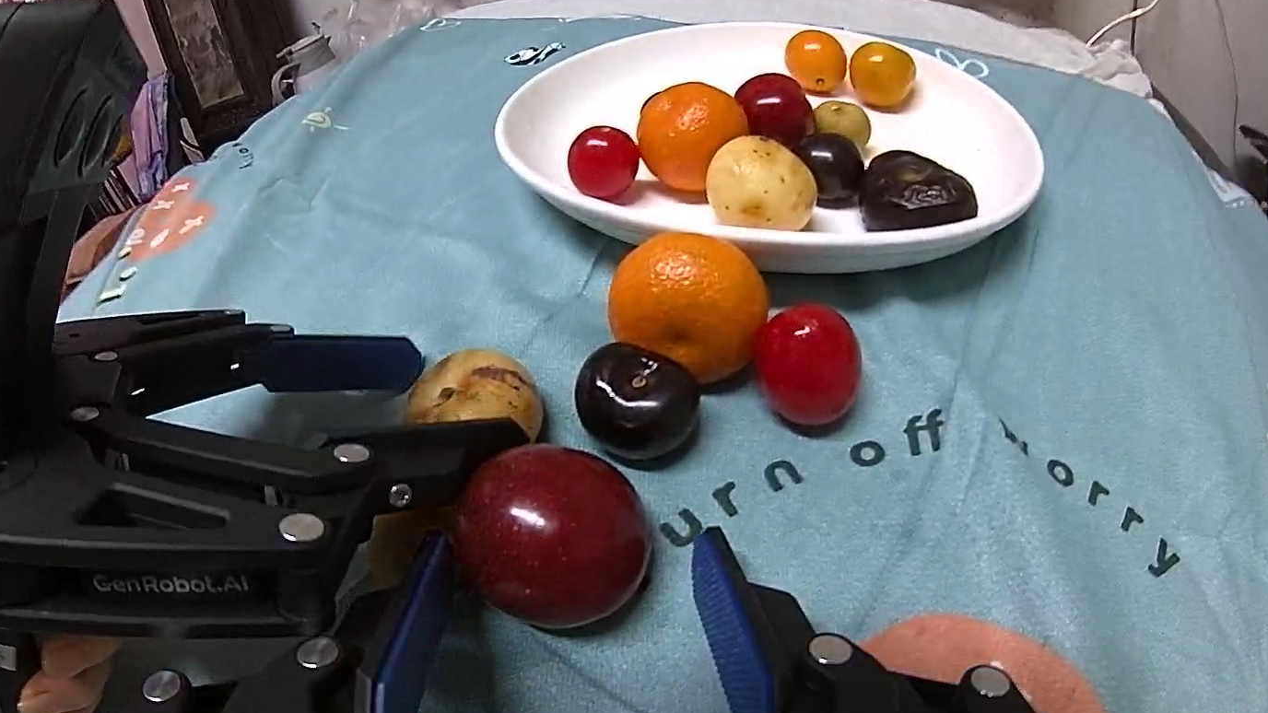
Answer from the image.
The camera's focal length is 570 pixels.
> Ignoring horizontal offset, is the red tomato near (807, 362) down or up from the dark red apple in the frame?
up
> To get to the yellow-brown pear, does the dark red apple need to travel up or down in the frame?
up
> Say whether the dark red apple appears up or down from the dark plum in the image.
down
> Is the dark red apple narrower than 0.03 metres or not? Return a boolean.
false
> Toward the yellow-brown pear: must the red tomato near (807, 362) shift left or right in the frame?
left
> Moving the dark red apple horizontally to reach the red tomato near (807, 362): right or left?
right
